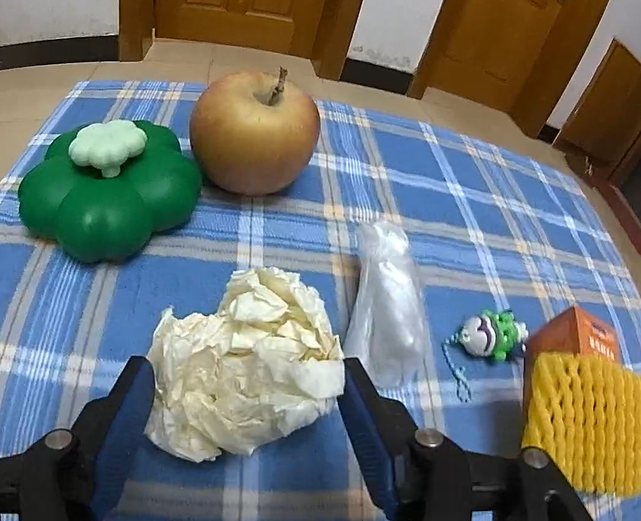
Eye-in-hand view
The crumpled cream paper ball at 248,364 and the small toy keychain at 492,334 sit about 13 cm from each other.
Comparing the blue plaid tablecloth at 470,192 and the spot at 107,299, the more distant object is the blue plaid tablecloth at 470,192.
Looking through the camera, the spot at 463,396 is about 17 cm away.
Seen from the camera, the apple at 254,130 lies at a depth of 17 cm.
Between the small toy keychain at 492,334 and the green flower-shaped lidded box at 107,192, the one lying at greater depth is the small toy keychain.
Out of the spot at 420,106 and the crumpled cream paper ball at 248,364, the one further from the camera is the spot at 420,106.
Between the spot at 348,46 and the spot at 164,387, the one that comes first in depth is the spot at 164,387.
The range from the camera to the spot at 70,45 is 119 cm.
